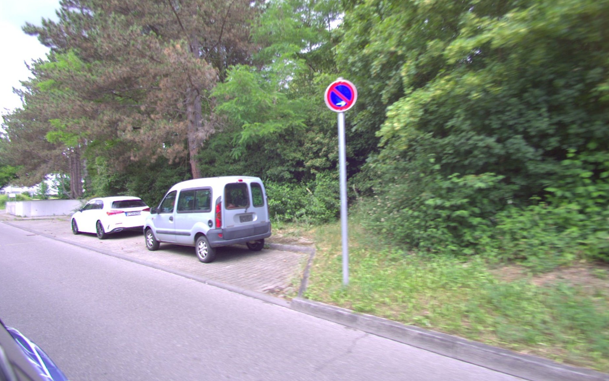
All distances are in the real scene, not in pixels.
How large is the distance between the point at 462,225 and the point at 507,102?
1.72m

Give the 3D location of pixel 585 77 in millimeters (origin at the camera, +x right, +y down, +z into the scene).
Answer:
(3315, -1293, 3955)

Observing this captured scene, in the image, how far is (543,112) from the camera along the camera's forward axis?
4169 millimetres

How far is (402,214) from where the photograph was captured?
6928 millimetres

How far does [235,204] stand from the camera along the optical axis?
722cm

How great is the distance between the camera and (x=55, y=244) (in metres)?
11.0

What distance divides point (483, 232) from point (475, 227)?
0.13 m

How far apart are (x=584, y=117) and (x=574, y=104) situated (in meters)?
0.33

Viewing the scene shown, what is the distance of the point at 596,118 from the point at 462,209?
187 centimetres

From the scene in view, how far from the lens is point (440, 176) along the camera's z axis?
5944 millimetres

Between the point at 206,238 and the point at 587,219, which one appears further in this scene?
the point at 206,238

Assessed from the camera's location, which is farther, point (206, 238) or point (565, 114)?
point (206, 238)

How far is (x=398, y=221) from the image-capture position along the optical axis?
6745 mm

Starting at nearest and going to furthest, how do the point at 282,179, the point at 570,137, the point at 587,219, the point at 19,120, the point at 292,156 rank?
the point at 587,219, the point at 570,137, the point at 292,156, the point at 282,179, the point at 19,120

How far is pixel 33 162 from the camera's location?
22.0 metres

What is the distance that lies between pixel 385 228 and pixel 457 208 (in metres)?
2.50

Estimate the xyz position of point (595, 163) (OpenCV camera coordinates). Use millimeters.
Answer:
(3573, -327, 4122)

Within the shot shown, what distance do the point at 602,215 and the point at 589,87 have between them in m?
1.49

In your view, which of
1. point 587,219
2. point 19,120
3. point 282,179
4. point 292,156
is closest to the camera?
point 587,219

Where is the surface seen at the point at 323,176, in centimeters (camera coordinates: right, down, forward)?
(57, -41, 1009)

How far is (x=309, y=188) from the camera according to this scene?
11.1 m

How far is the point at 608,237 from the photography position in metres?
3.82

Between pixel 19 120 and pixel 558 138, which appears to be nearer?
pixel 558 138
